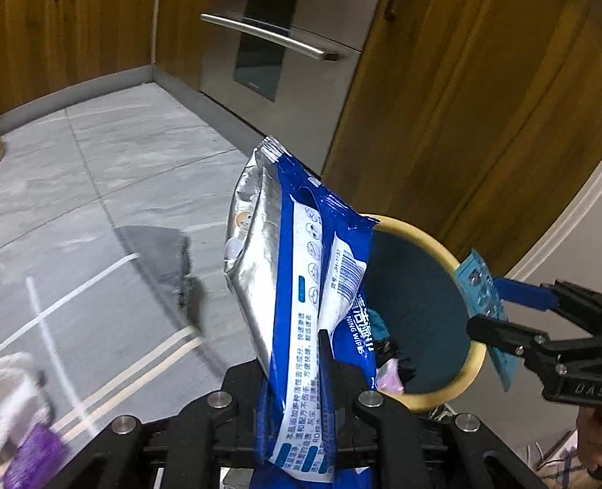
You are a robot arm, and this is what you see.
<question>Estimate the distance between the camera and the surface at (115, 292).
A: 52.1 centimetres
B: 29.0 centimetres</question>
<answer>B: 29.0 centimetres</answer>
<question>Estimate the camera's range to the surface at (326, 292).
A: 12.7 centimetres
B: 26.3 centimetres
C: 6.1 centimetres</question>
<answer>A: 12.7 centimetres</answer>
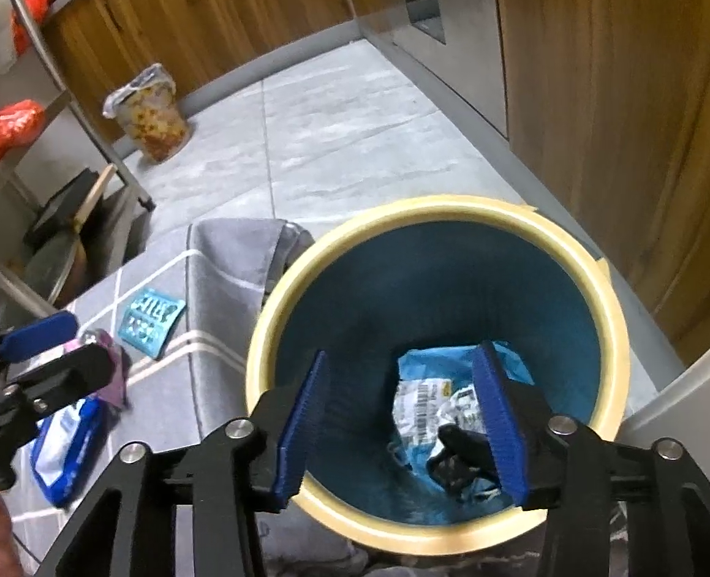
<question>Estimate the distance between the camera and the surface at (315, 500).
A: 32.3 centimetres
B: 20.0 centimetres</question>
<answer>B: 20.0 centimetres</answer>
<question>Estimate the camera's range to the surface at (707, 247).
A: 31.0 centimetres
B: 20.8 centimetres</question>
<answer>B: 20.8 centimetres</answer>
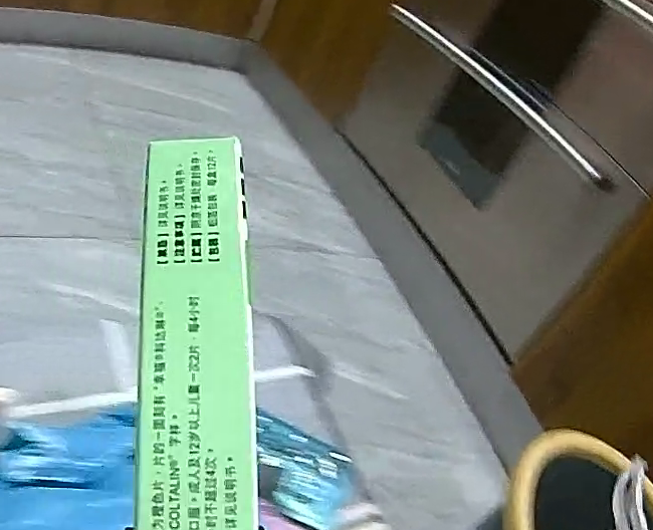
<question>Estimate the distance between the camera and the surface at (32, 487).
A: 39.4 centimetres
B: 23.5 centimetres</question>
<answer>B: 23.5 centimetres</answer>
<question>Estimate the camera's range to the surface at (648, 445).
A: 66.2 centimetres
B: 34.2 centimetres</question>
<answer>A: 66.2 centimetres</answer>
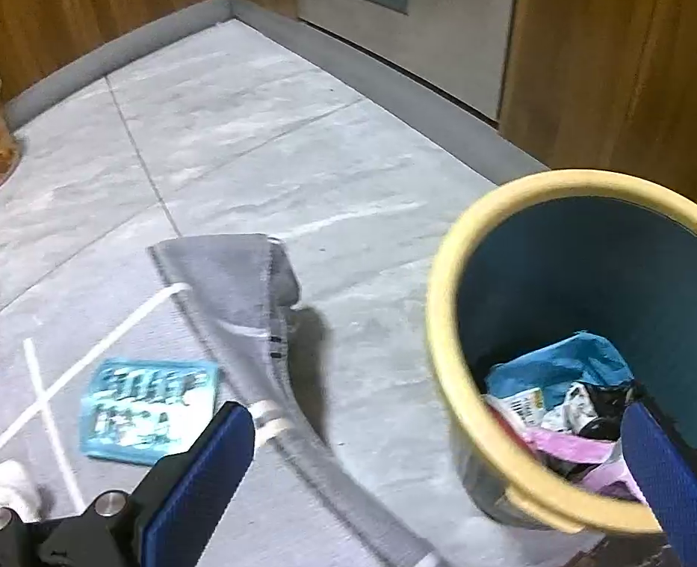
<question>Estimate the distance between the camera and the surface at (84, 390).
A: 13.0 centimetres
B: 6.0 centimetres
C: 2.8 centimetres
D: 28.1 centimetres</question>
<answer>D: 28.1 centimetres</answer>
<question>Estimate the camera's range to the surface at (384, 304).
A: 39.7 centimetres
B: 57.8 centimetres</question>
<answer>B: 57.8 centimetres</answer>
